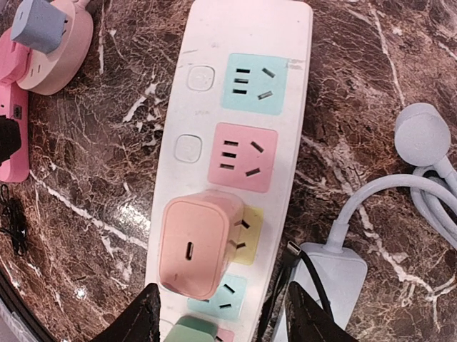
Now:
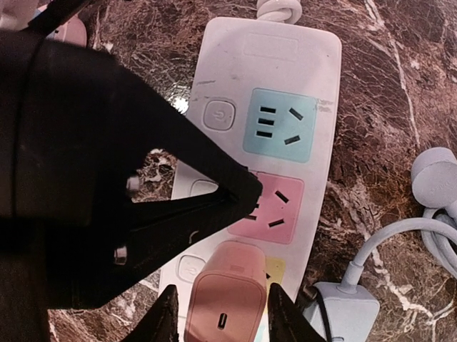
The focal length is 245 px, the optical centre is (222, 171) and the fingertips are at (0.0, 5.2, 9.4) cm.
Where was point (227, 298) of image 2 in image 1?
[193, 225]
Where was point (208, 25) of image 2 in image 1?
[193, 5]
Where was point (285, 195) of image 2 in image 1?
[260, 145]
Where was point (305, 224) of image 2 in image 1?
[280, 173]
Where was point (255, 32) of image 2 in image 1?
[232, 6]
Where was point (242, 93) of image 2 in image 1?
[220, 58]
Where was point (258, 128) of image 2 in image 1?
[234, 87]
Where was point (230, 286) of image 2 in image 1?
[195, 212]
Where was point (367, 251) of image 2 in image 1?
[351, 207]
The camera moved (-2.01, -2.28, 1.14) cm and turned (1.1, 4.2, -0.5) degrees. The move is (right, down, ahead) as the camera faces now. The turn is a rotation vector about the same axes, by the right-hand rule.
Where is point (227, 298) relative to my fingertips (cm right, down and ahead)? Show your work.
Same point in image 1: (193, 225)
Lens distortion: too large to triangulate
Depth ≈ 7.9 cm
Right of the camera ≈ 0.2 cm
Down from the camera ≈ 4.6 cm
From the fingertips = (right, down, depth) - fingertips = (0.2, 4.6, 7.9) - (0.0, 5.2, 9.4) = (0.2, -0.6, -1.5) cm
Between the fingers? maybe
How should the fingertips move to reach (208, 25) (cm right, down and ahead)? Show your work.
Same point in image 1: (193, 5)
Lens distortion: too large to triangulate
Depth ≈ 12.2 cm
Right of the camera ≈ -0.7 cm
Down from the camera ≈ -8.3 cm
From the fingertips = (right, down, depth) - fingertips = (-0.7, -8.3, 12.2) - (0.0, 5.2, 9.4) = (-0.7, -13.5, 2.8) cm
Between the fingers? no
